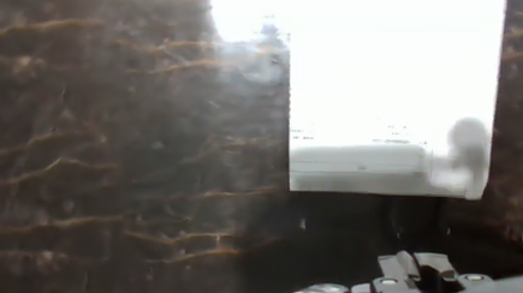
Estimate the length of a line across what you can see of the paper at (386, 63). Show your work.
Physical size ≈ 15.2 cm
Edges: (290, 63), (498, 63)
Size in the image = 498 − 290 = 208 px
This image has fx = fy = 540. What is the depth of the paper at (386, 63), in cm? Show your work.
Distance = focal length × physical size / size in the image = 540 × 15.2 / 208 = 39.5 cm
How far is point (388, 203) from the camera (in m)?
0.427
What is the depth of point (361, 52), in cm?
40.4
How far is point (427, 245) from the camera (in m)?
0.433
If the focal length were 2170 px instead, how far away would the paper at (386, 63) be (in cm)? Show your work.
Distance = focal length × physical size / size in the image = 2170 × 15.2 / 208 = 158.6 cm
